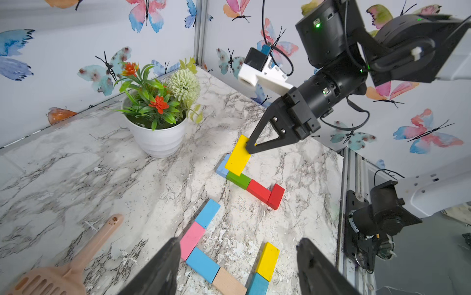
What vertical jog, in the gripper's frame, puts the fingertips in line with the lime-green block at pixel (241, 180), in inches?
Move 6.7 inches down.
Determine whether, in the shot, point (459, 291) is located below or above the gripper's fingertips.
In the shot, point (459, 291) is below the gripper's fingertips.
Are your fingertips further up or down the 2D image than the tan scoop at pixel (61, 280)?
In the 2D image, the fingertips appear further up.
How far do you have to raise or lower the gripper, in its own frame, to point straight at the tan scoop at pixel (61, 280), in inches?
You'd move 6.9 inches down.
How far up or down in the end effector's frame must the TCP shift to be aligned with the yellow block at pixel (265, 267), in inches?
It's 10.0 inches down.
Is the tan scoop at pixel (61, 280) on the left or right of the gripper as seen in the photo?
Left, I think.
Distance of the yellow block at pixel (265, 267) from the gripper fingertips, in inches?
I'd put it at 11.5 inches.
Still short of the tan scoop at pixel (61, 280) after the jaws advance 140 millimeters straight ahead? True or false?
False.
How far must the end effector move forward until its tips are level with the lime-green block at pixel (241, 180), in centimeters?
Roughly 28.4 centimeters.
